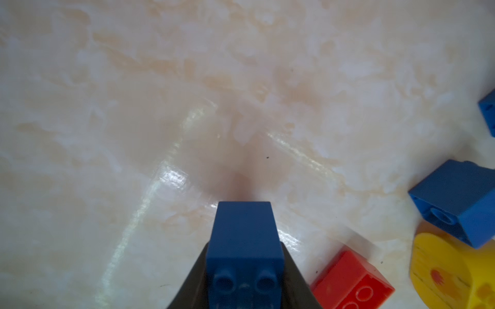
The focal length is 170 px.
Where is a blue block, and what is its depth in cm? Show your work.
Location: (245, 253)
Opposite edges: (206, 255), (283, 255)
Apparent span = 283 - 206 = 77 px
True span ≈ 3.1 cm
Depth = focal length * true span / apparent span = 170 * 3.1 / 77 = 6.8 cm
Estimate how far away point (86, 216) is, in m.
0.121
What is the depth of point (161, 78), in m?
0.105
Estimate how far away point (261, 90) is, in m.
0.110
